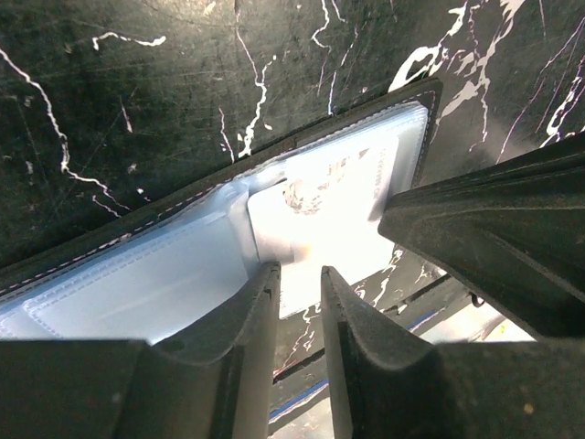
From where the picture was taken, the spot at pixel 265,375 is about 11.9 centimetres away.
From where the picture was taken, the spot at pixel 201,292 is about 13.5 centimetres away.
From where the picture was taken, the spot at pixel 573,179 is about 10.8 centimetres away.
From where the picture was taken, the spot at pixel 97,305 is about 11.3 centimetres away.
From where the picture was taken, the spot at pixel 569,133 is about 25.3 centimetres away.
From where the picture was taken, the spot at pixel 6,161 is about 7.8 centimetres away.
